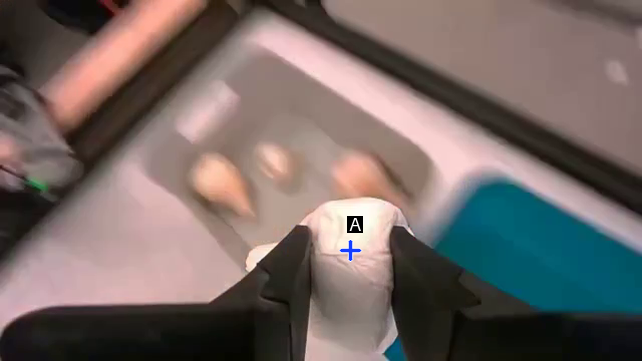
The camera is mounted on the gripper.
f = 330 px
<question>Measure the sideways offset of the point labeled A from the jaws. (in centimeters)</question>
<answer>0.2 cm left</answer>
